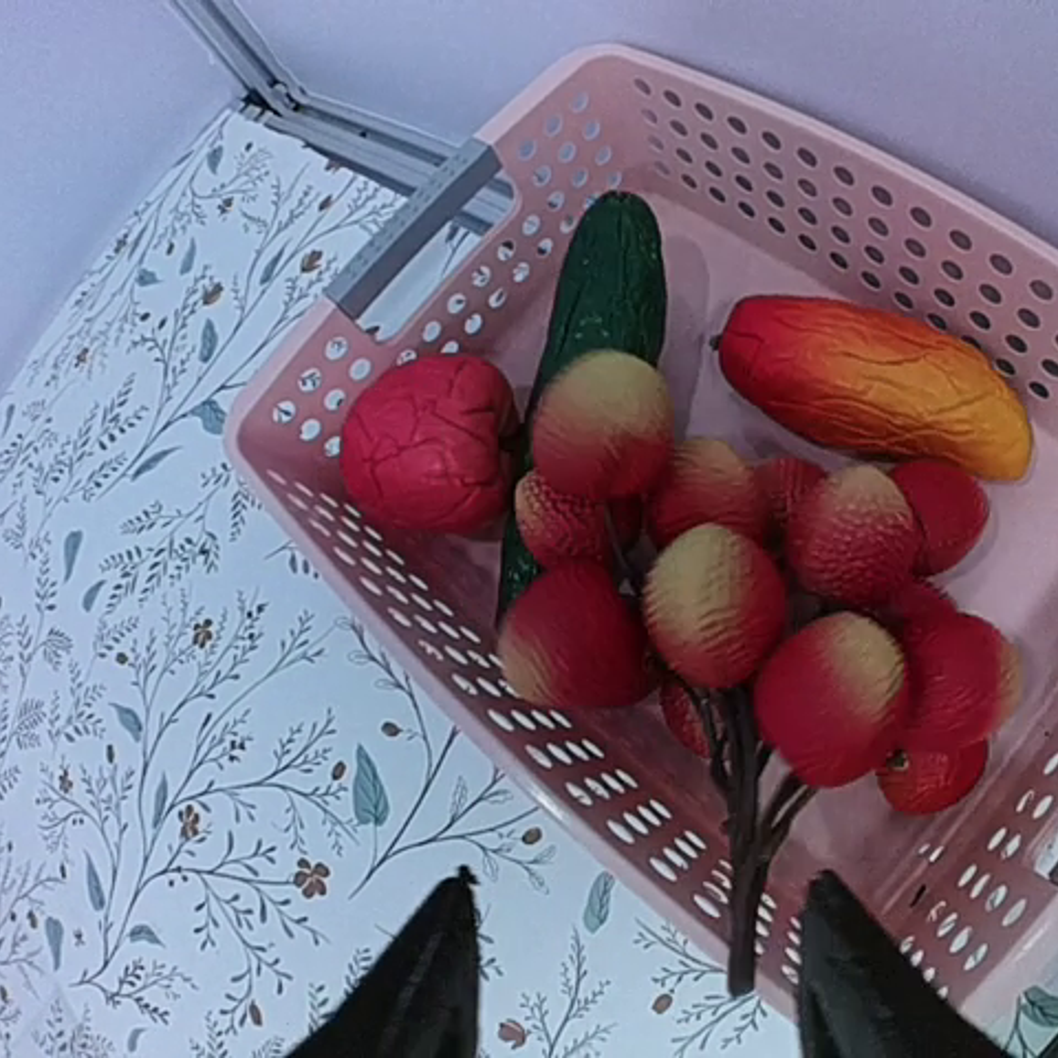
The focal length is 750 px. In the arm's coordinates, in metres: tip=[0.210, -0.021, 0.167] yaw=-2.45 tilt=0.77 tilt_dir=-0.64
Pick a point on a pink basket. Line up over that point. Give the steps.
Pink basket: pixel (907, 208)
Where the gripper would land: (743, 812)
Gap right in the picture ≈ 0.072 m
Gap up in the picture ≈ 0.179 m
Picture right, in the arm's axes = (cos(yaw), sin(yaw)) = (cos(-2.45), sin(-2.45)) = (-0.770, -0.638)
Picture up, in the arm's axes = (-sin(yaw), cos(yaw)) = (0.638, -0.770)
Move = gap right · picture right + gap up · picture up = 0.072 · (-0.770, -0.638) + 0.179 · (0.638, -0.770) = (0.059, -0.184) m
Target = tip + move = (0.210, -0.021) + (0.059, -0.184) = (0.269, -0.205) m
Length of the move = √(0.059² + (-0.184)²) = 0.193 m
Already lined up (within 0.02 m)? 0.193 ≥ 0.02, so no
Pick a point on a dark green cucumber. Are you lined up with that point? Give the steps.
Dark green cucumber: pixel (607, 287)
Where the gripper would land: (743, 812)
Gap right in the picture ≈ -0.031 m
Gap up in the picture ≈ 0.176 m
Picture right, in the arm's axes = (cos(yaw), sin(yaw)) = (cos(-2.45), sin(-2.45)) = (-0.770, -0.638)
Picture up, in the arm's axes = (-sin(yaw), cos(yaw)) = (0.638, -0.770)
Move = gap right · picture right + gap up · picture up = -0.031 · (-0.770, -0.638) + 0.176 · (0.638, -0.770) = (0.136, -0.116) m
Target = tip + move = (0.210, -0.021) + (0.136, -0.116) = (0.346, -0.137) m
Length of the move = √(0.136² + (-0.116)²) = 0.179 m
Lined up (within 0.02 m)? 0.179 ≥ 0.02, so no
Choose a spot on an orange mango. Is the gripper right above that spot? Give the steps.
Orange mango: pixel (878, 386)
Where the gripper would land: (743, 812)
Gap right in the picture ≈ 0.055 m
Gap up in the picture ≈ 0.129 m
Picture right, in the arm's axes = (cos(yaw), sin(yaw)) = (cos(-2.45), sin(-2.45)) = (-0.770, -0.638)
Picture up, in the arm's axes = (-sin(yaw), cos(yaw)) = (0.638, -0.770)
Move = gap right · picture right + gap up · picture up = 0.055 · (-0.770, -0.638) + 0.129 · (0.638, -0.770) = (0.040, -0.134) m
Target = tip + move = (0.210, -0.021) + (0.040, -0.134) = (0.250, -0.155) m
Length of the move = √(0.040² + (-0.134)²) = 0.140 m
Lined up (within 0.02 m)? 0.140 ≥ 0.02, so no
